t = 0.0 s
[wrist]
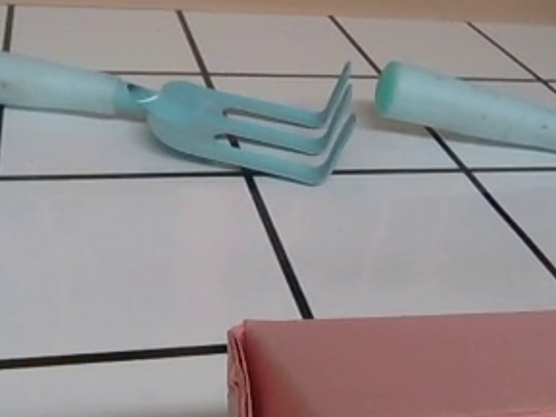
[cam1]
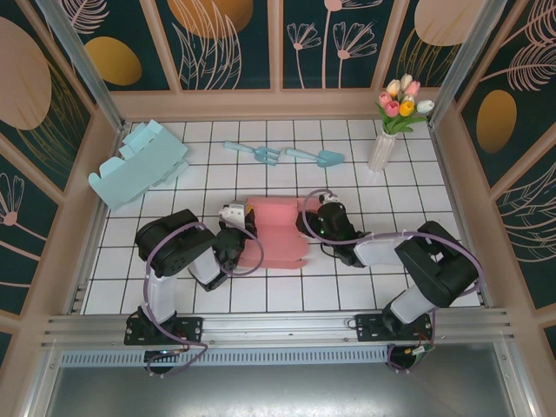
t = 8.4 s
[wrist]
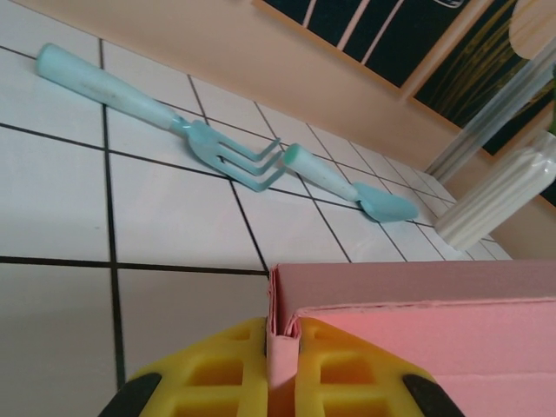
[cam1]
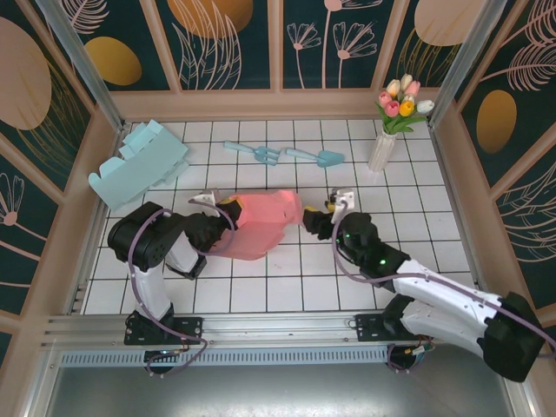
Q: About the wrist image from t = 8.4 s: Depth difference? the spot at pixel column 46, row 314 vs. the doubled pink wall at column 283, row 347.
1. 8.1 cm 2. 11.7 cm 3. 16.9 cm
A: 1.
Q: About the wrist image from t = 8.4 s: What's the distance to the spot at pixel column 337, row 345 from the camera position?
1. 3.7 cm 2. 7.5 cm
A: 2.
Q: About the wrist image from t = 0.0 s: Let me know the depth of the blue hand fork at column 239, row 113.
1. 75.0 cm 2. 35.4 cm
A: 2.
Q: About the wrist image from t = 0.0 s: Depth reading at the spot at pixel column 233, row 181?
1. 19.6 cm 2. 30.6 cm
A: 2.
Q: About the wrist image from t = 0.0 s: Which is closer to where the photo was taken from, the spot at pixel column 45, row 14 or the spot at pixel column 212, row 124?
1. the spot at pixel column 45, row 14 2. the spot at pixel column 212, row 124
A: 2.
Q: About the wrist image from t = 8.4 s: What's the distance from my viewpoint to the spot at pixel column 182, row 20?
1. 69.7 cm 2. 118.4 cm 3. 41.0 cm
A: 3.
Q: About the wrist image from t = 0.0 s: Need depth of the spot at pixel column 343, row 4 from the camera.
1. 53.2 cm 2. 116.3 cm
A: 1.
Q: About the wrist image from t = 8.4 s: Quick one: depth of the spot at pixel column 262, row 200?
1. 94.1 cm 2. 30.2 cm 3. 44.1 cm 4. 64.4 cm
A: 2.
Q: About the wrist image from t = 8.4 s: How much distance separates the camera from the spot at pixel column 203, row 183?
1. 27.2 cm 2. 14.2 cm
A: 1.
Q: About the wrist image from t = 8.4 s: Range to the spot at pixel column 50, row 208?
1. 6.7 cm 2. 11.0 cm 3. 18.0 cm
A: 3.
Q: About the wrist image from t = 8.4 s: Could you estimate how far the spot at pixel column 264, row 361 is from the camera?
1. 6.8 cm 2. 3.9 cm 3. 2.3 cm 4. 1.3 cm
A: 1.
